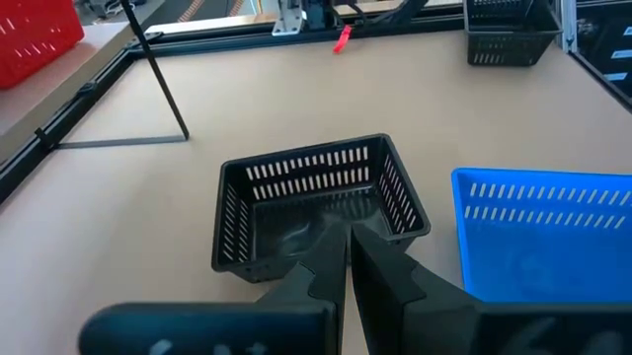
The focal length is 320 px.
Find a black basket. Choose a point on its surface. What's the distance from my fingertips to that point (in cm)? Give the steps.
Where the fingertips would meet: at (348, 236), depth ≈ 11.0 cm
Black basket: at (301, 188), depth ≈ 31.7 cm
Forward = object depth − fingertip depth = 31.7 − 11.0 = 20.7 cm
Right of the fingertips ≈ -2.7 cm
Down from the fingertips ≈ -1.1 cm
Total distance = √(forward² + right² + down²) = √(20.7² + (-2.7)² + (-1.1)²) = 20.9 cm
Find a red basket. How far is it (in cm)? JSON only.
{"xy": [40, 26], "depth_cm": 25.1}
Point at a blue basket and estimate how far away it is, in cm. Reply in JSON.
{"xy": [545, 220], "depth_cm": 26.8}
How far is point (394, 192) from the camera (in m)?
0.276
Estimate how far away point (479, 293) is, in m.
0.242
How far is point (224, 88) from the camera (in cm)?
50.4
